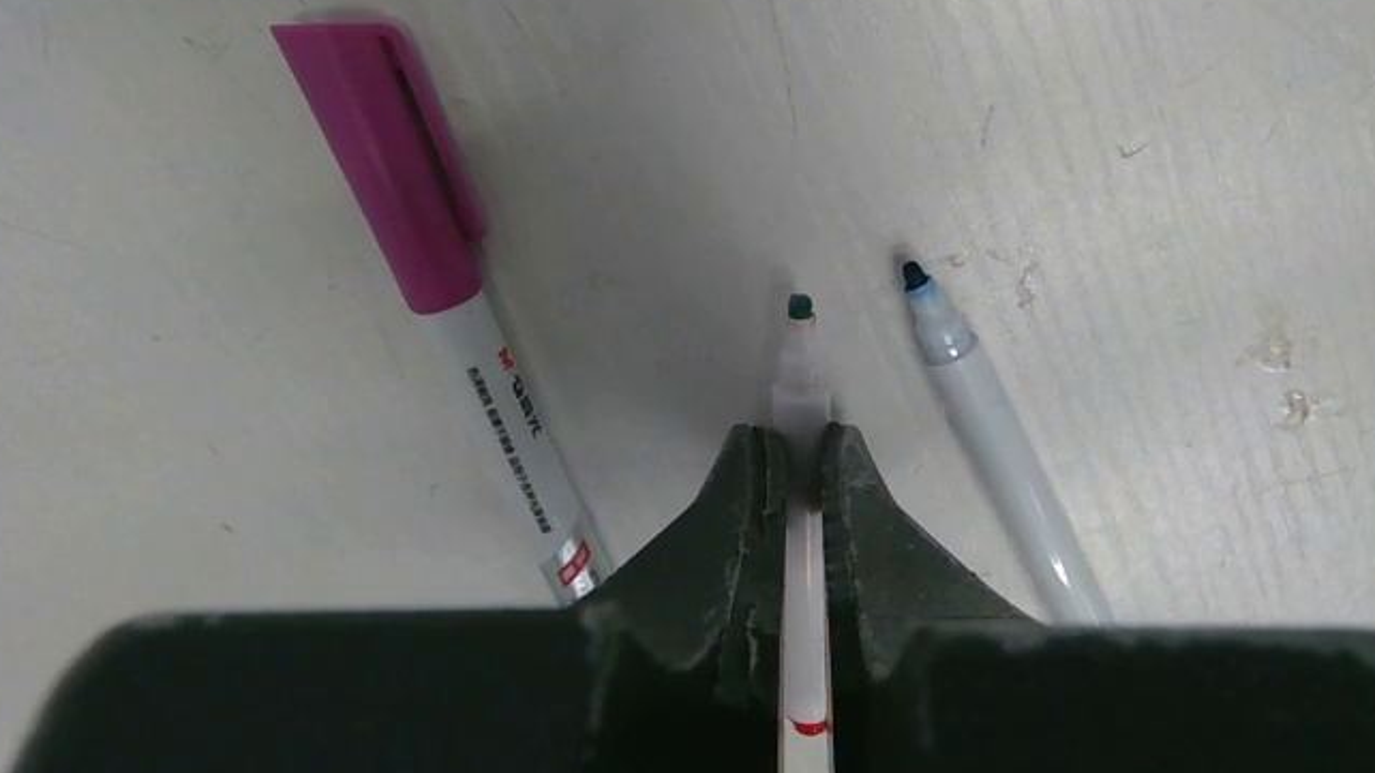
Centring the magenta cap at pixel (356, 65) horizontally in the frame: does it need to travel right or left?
right
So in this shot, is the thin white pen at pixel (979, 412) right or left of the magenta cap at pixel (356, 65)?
right
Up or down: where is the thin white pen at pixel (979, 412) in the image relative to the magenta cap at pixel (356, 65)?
down
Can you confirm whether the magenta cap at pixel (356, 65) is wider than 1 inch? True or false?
false
